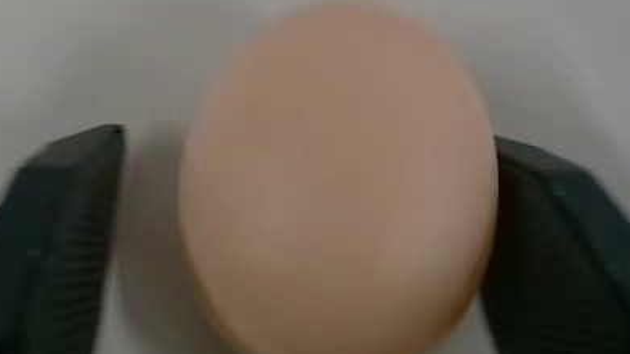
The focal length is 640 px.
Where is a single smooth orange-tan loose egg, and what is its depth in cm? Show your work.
Pixel: (339, 188)
Edge pixels: (178, 196), (497, 196)
Apparent span = 497 − 178 = 319 px
True span ≈ 4.0 cm
Depth = focal length × true span / apparent span = 640 × 4.0 / 319 = 8.0 cm
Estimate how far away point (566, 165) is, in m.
0.077
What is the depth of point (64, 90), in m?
0.108
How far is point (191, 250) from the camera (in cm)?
8.2
